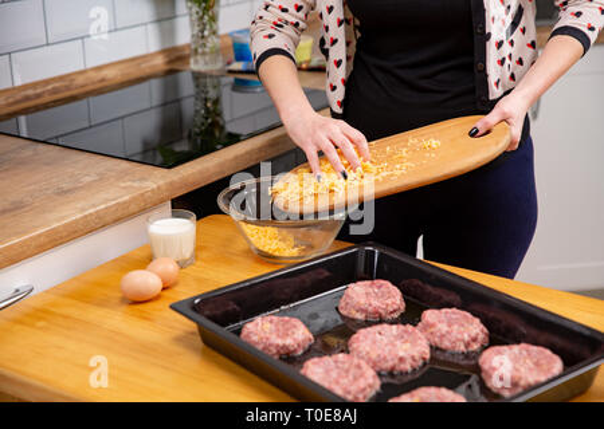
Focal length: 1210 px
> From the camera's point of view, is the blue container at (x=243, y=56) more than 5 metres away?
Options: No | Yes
No
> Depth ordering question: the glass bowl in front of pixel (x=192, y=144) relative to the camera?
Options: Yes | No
Yes
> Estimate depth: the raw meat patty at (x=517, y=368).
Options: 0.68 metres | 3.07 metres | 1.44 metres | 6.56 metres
1.44 metres
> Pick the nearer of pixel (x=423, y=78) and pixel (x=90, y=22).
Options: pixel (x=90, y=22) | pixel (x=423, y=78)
pixel (x=423, y=78)
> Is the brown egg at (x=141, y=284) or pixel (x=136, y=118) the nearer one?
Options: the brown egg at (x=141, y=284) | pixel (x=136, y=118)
the brown egg at (x=141, y=284)
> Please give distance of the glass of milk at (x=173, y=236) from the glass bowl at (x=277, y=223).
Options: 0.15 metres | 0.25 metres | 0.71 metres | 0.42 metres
0.15 metres
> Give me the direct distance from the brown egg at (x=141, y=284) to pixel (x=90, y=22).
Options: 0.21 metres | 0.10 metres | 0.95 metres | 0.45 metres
0.95 metres
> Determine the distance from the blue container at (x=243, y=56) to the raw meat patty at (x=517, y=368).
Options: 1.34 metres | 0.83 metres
1.34 metres
